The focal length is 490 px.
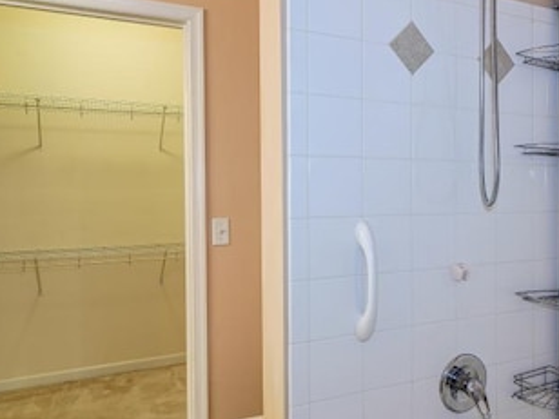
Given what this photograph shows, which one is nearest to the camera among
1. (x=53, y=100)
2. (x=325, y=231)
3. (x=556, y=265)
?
(x=325, y=231)

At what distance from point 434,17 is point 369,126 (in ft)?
1.18

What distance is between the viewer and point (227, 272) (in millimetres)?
2262

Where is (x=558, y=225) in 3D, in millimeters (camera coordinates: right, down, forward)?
(860, 52, 1367)

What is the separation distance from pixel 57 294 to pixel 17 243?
0.42 meters

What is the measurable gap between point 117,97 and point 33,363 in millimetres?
1893

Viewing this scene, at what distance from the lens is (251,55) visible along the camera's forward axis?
89.4 inches

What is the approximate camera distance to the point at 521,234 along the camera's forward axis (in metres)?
1.33

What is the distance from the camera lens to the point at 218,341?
2.25 metres

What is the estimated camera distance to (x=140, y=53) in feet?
12.3

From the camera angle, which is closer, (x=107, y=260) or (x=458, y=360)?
(x=458, y=360)

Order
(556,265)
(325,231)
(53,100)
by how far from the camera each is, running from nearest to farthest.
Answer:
1. (325,231)
2. (556,265)
3. (53,100)

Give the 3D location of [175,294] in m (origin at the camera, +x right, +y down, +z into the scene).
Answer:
(-0.74, 0.64, 3.90)

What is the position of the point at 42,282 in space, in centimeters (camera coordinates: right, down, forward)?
(-154, 48, 365)

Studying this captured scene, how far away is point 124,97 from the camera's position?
3.74 m

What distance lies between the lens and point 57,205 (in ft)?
12.0

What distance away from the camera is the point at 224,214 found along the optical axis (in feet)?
7.41

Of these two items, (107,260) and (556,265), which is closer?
(556,265)

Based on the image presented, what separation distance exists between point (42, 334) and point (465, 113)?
334 cm

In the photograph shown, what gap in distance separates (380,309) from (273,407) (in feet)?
1.16

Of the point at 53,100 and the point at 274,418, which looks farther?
the point at 53,100

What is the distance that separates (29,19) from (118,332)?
7.26ft

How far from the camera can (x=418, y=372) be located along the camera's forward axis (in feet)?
4.07
